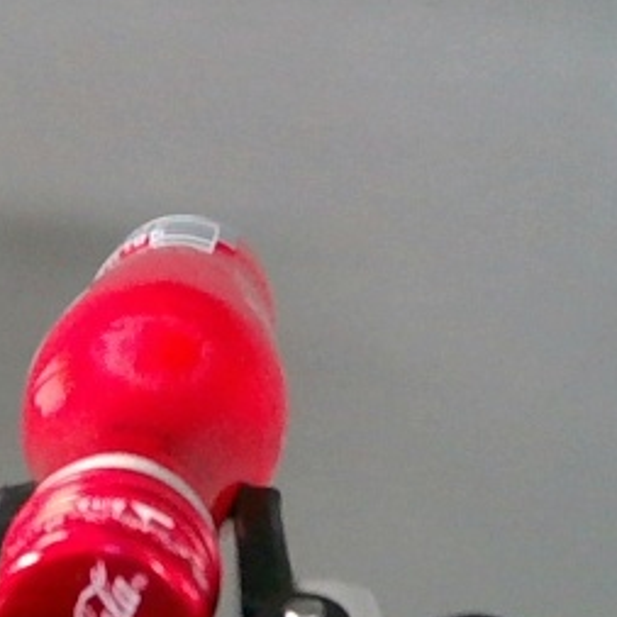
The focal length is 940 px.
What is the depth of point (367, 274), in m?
0.563
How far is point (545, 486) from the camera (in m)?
0.576
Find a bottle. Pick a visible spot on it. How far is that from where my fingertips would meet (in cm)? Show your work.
Where the fingertips would meet: pixel (125, 539), depth ≈ 15.5 cm
Bottle: pixel (154, 398), depth ≈ 14.6 cm
Ahead = object depth - fingertip depth = 14.6 - 15.5 = -0.9 cm
Right of the fingertips ≈ 0.5 cm
Down from the fingertips ≈ -2.5 cm
Distance = √(ahead² + right² + down²) = √((-0.9)² + 0.5² + (-2.5)²) = 2.7 cm
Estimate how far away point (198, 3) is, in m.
0.544
